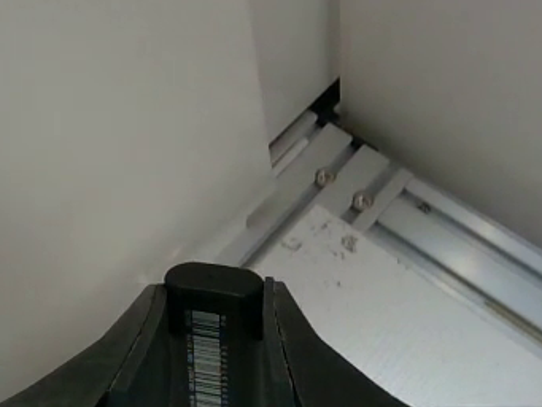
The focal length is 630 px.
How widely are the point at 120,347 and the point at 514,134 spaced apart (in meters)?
0.29

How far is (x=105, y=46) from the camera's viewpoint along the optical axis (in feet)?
0.75

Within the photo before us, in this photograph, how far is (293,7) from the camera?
0.34 m

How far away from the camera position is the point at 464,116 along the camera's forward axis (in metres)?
0.36

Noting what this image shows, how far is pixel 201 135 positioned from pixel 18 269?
0.350 feet

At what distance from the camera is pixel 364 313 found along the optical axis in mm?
350

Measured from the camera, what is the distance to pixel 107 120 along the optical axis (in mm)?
251

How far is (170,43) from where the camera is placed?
25.5 cm

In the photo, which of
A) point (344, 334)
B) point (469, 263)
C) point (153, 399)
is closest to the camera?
point (153, 399)

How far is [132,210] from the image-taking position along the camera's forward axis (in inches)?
11.80

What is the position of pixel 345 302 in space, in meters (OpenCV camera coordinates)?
(0.042, 0.056, 0.354)

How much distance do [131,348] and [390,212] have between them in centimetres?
31.3

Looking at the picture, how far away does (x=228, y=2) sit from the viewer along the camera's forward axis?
0.883ft

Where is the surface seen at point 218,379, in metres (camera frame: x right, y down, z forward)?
(-0.012, 0.041, 0.144)

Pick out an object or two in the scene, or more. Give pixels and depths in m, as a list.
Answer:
- black-and-pink marker [215,380]: 0.144 m

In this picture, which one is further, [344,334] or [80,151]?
[344,334]

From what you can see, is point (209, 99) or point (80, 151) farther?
point (209, 99)

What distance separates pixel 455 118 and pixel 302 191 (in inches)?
4.11
